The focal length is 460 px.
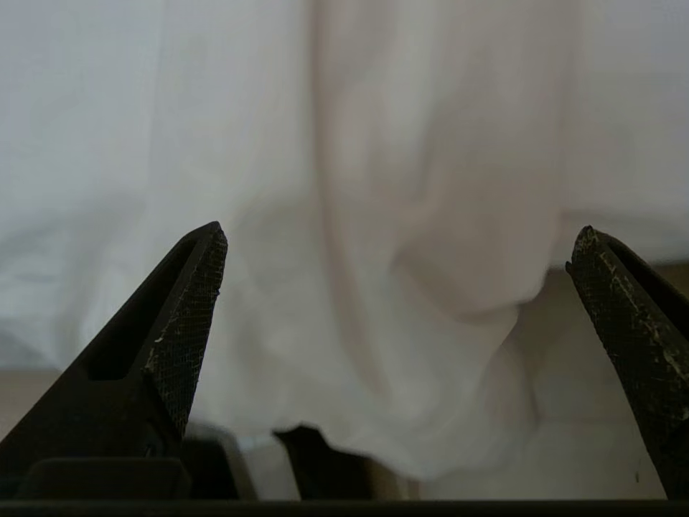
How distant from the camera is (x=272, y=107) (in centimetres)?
16.6

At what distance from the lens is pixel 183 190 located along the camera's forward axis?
0.19 meters

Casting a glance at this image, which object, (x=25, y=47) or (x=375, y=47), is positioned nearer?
(x=375, y=47)

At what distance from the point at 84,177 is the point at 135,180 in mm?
25

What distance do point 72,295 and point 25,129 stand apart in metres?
0.08

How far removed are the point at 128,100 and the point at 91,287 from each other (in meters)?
0.09

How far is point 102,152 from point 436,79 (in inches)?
5.45

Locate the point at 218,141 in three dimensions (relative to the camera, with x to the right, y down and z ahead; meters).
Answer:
(-0.047, -0.044, 0.178)

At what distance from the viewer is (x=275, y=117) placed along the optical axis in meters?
0.17

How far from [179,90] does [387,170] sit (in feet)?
0.28

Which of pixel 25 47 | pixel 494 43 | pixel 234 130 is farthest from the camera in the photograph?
pixel 25 47

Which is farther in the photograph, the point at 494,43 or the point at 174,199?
the point at 174,199

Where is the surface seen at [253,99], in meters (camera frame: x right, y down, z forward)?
(-0.032, -0.057, 0.169)

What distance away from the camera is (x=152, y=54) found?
0.18 meters

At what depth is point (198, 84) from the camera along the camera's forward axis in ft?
0.57

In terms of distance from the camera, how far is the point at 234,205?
7.13 inches

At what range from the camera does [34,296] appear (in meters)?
0.24

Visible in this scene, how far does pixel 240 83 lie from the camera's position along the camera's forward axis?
0.554 feet

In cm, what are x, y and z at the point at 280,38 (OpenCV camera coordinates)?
(-2.1, -7.5, 15.9)

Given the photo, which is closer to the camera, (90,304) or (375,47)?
(375,47)

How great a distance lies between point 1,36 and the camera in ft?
0.68

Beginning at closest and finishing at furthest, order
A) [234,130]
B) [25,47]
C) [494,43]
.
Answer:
[494,43], [234,130], [25,47]

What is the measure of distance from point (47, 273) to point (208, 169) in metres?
0.11
